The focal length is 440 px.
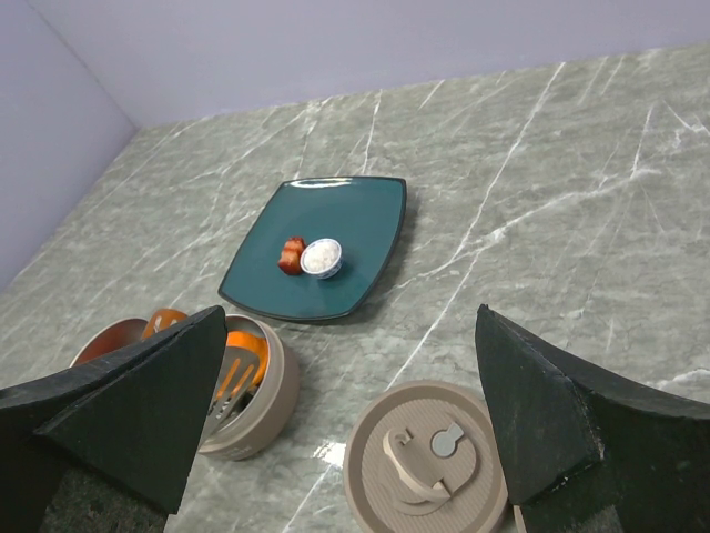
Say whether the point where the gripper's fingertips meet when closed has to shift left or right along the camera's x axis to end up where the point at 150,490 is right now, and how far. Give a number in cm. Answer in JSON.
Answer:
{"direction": "left", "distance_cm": 4.4}

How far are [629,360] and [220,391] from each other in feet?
0.98

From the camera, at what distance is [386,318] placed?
394 mm

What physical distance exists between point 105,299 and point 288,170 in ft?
0.96

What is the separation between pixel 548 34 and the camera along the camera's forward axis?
510mm

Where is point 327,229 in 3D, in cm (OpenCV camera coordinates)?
(-3.9, -3.8, 47.4)

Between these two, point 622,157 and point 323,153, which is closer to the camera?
point 622,157

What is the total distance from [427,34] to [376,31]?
0.227 feet

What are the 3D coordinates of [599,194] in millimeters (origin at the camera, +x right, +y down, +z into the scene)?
(213, -62, 391)

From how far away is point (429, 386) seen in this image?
0.32 metres

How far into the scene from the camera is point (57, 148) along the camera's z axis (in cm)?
76.8

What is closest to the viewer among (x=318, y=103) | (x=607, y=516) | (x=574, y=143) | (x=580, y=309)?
(x=607, y=516)

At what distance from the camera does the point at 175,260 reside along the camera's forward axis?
0.56m

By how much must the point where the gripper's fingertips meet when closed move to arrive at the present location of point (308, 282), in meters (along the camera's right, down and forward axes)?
(-0.049, 0.000, 0.288)

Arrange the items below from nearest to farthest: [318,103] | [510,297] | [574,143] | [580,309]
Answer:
[580,309], [510,297], [574,143], [318,103]

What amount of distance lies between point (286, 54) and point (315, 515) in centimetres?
60.3

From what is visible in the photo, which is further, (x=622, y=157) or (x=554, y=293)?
(x=622, y=157)

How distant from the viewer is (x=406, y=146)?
53.2cm

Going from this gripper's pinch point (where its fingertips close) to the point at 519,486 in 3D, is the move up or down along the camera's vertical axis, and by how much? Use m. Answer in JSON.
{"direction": "down", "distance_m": 0.036}

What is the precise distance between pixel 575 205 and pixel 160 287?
1.558 ft

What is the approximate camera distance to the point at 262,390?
32.7 cm

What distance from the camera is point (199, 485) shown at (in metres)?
0.36

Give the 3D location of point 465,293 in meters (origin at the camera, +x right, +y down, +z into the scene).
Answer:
(0.089, 0.026, 0.380)

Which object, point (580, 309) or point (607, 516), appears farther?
point (580, 309)

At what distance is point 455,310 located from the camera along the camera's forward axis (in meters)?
0.37

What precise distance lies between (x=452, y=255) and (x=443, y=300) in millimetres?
49

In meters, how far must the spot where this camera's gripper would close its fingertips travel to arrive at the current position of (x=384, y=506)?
0.20
